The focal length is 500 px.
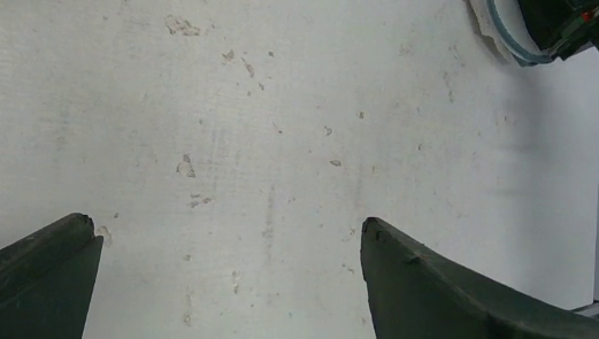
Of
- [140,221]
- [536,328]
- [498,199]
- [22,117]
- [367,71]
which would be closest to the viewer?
[536,328]

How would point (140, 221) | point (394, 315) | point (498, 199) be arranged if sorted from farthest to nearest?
point (498, 199), point (140, 221), point (394, 315)

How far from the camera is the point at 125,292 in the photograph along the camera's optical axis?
0.840 feet

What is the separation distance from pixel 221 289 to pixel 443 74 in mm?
278

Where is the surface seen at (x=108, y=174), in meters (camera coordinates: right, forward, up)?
(-0.099, 0.248, -0.002)

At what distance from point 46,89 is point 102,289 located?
0.105 meters

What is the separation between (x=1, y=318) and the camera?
0.280ft

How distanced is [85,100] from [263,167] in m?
0.120

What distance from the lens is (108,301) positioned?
0.250 metres

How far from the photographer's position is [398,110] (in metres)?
0.409

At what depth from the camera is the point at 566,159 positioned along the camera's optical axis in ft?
2.063

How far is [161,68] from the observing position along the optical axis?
26.7 centimetres

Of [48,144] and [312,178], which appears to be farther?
[312,178]

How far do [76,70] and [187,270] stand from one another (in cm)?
12.6

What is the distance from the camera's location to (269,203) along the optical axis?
32.1 cm

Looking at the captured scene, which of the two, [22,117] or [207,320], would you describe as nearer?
[22,117]

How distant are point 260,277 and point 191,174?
0.084m

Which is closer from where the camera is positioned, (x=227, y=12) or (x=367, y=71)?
(x=227, y=12)

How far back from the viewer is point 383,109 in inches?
15.63

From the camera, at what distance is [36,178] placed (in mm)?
224

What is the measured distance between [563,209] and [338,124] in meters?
0.399

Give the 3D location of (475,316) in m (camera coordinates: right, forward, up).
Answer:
(0.027, 0.079, -0.022)

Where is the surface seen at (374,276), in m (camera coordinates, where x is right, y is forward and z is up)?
(0.019, 0.135, -0.028)
